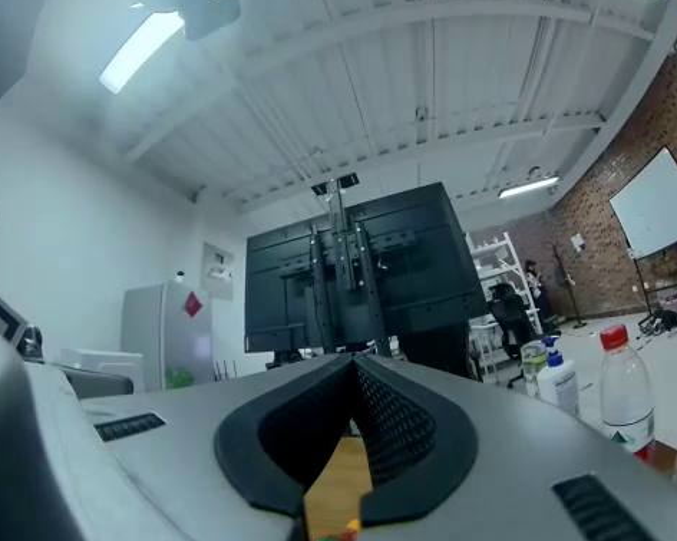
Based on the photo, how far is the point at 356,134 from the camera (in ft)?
7.12

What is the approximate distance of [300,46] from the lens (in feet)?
3.58

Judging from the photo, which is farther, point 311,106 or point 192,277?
point 192,277

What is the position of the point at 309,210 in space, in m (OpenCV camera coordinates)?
(-0.506, -1.010, 3.560)

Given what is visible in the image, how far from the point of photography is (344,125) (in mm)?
2046

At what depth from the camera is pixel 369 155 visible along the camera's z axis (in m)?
2.52

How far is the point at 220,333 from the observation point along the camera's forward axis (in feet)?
7.59

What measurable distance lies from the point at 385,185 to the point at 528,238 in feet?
11.94

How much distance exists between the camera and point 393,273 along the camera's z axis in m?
1.02

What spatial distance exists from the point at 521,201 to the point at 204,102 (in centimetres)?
590.5

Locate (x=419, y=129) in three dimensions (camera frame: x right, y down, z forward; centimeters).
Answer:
(95.9, -167.4, 216.0)

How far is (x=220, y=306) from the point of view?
2421 millimetres

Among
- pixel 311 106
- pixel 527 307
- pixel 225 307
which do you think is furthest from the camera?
pixel 527 307

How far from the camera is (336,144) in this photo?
2.29m

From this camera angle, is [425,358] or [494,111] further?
[494,111]

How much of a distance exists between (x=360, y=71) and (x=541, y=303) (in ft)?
19.17

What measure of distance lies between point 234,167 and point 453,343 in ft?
9.77

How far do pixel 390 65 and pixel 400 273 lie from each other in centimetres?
188.0

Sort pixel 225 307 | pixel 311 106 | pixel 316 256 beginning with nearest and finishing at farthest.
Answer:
1. pixel 316 256
2. pixel 311 106
3. pixel 225 307

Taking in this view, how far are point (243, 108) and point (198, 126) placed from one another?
0.54 m

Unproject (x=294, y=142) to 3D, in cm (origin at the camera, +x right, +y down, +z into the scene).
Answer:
(-51.9, -143.3, 219.4)

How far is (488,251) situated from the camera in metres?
3.34

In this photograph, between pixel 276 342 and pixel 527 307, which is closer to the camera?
pixel 276 342
